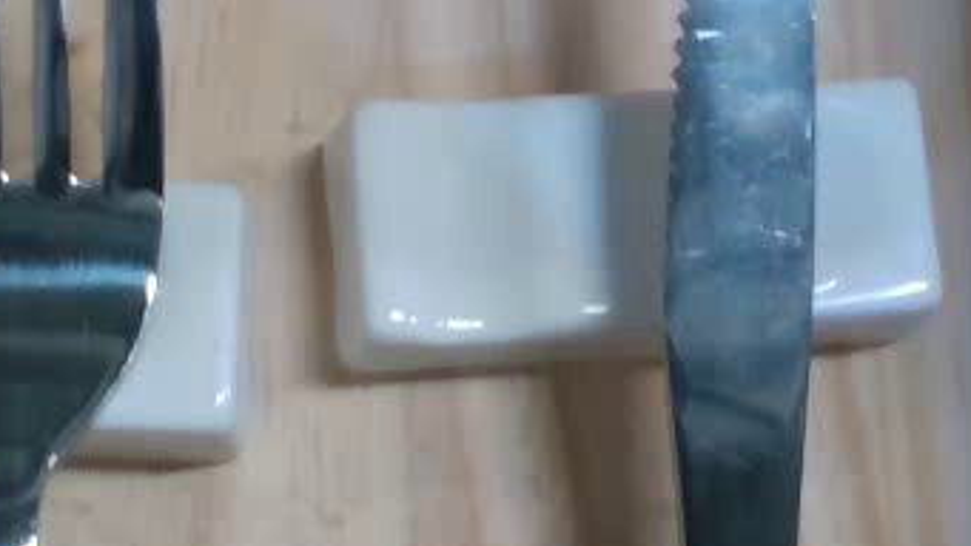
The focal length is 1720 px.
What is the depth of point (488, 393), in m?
0.230
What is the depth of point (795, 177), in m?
0.185
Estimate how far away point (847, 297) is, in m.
0.222
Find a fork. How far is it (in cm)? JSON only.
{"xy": [9, 291], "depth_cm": 20.7}
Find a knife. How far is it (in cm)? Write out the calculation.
Pixel: (738, 291)
Edge pixels: (670, 219), (813, 222)
Span in the image = √((813 − 670)² + (222 − 219)²) = 143 px
Real span ≈ 1.5 cm
Depth = focal length × real span ÷ span in the image = 1720 × 1.5 ÷ 143 = 18.0 cm
